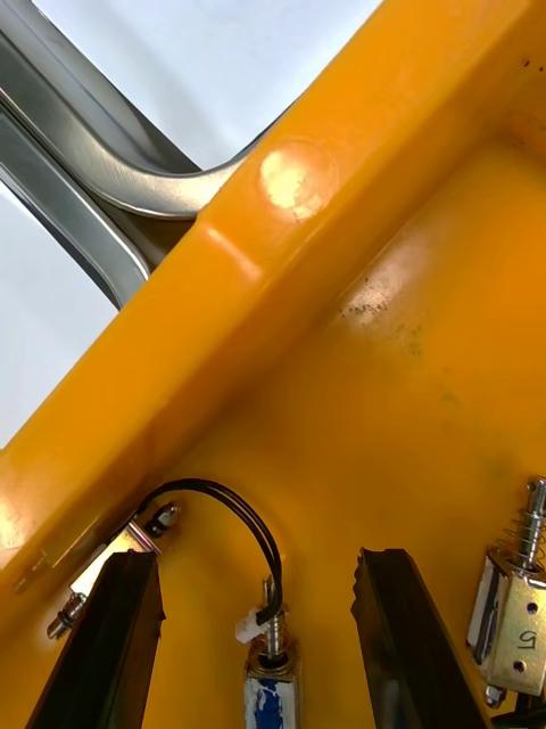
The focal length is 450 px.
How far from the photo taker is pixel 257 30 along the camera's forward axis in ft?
0.430

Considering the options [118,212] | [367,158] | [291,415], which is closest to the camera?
[367,158]

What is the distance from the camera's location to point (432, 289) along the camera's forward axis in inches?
4.99

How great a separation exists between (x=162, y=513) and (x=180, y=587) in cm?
2.8

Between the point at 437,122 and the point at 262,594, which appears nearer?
the point at 437,122

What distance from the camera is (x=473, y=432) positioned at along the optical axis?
126mm

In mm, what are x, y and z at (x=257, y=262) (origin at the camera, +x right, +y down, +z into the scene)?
(-1, -14, 68)

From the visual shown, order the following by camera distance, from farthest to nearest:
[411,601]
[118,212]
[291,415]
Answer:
[291,415], [118,212], [411,601]

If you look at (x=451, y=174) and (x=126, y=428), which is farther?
(x=451, y=174)

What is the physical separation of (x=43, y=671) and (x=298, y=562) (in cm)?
9.7

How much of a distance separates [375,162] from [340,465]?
0.091 m

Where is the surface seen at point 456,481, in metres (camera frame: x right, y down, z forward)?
(0.056, 0.037, 0.127)

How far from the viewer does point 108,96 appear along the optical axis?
13.3 centimetres

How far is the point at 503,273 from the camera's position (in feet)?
0.407

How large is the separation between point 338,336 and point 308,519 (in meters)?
0.055

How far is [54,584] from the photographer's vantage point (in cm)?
13.0

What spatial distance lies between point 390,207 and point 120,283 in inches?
2.62

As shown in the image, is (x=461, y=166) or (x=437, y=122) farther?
(x=461, y=166)

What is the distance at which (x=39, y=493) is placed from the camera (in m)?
0.075

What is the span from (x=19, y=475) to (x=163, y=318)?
37 millimetres

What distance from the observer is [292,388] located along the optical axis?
5.25 inches

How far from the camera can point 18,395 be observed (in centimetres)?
14.5

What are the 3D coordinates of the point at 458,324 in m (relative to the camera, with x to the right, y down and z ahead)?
(0.056, -0.008, 0.126)
